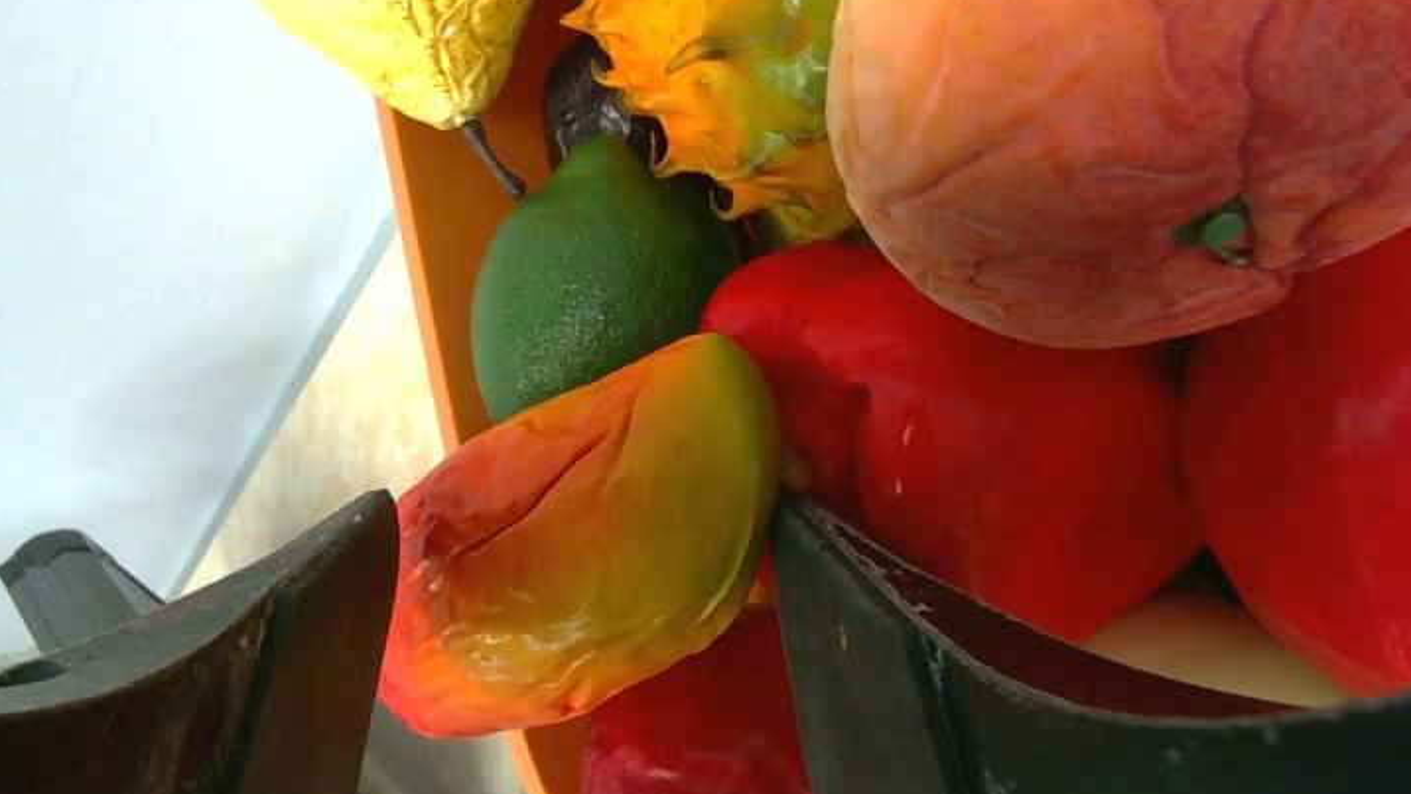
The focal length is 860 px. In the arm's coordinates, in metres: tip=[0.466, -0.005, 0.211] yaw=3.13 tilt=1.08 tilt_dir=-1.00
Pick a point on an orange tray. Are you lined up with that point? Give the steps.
Orange tray: at (452, 203)
Going straight down, the gripper lands at: (584, 505)
Offset right in the picture ≈ -0.078 m
Offset up in the picture ≈ 0.065 m
Picture right, in the arm's axes = (cos(yaw), sin(yaw)) = (cos(3.13), sin(3.13)) = (-1.000, 0.012)
Picture up, in the arm's axes = (-sin(yaw), cos(yaw)) = (-0.012, -1.000)
Move = offset right · picture right + offset up · picture up = -0.078 · (-1.000, 0.012) + 0.065 · (-0.012, -1.000) = (0.077, -0.066) m
Goal = tip + move = (0.466, -0.005) + (0.077, -0.066) = (0.543, -0.071) m
Length of the move = √(0.077² + (-0.066)²) = 0.101 m
Lined up (within 0.02 m)? 0.101 ≥ 0.02, so no
